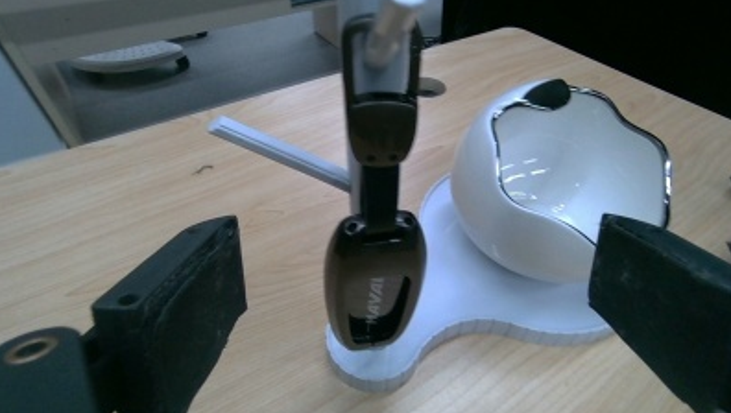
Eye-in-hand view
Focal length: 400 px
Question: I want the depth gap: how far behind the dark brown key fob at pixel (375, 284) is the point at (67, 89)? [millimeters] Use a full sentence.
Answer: Along the depth axis, the point at (67, 89) lies beyond the dark brown key fob at pixel (375, 284) by 1446 mm.

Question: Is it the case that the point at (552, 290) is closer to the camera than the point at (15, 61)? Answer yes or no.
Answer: yes

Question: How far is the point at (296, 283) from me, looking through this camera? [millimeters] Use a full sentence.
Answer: From the viewpoint of this photo, the point at (296, 283) is 285 mm away.

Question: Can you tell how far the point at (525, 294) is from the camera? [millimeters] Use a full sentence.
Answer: Seen from the camera, the point at (525, 294) lies at a depth of 262 mm.

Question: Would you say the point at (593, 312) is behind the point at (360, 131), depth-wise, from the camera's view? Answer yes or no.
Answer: yes

